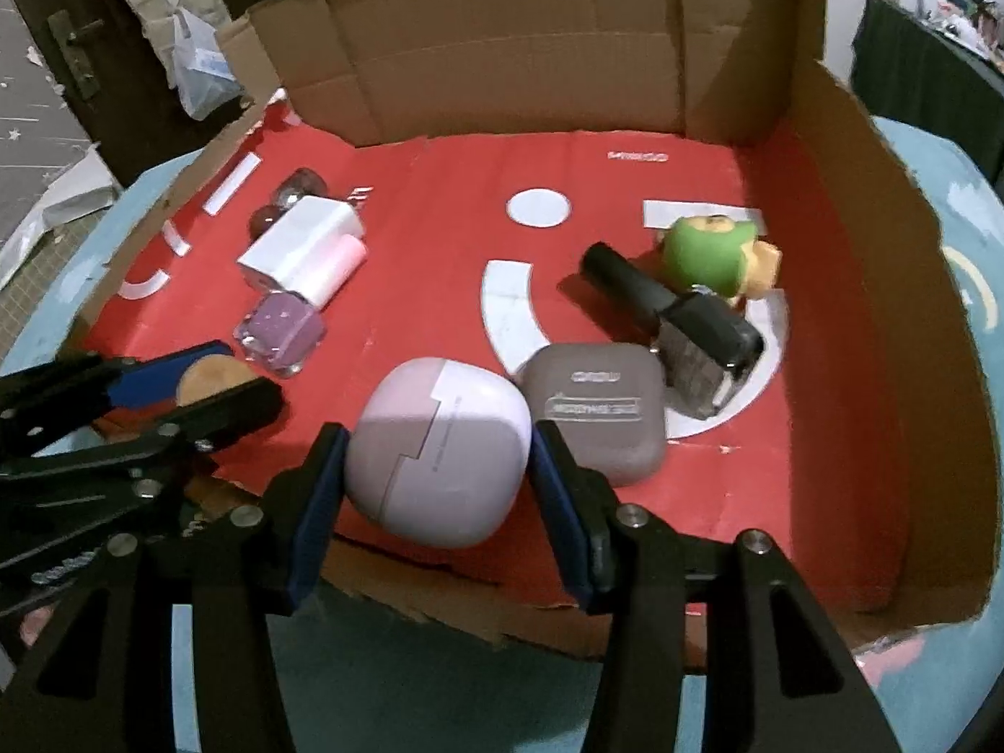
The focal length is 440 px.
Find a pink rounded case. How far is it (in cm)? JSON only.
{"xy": [436, 461], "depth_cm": 10.0}
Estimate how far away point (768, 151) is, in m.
0.194
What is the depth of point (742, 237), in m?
0.132
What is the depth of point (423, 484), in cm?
9.7
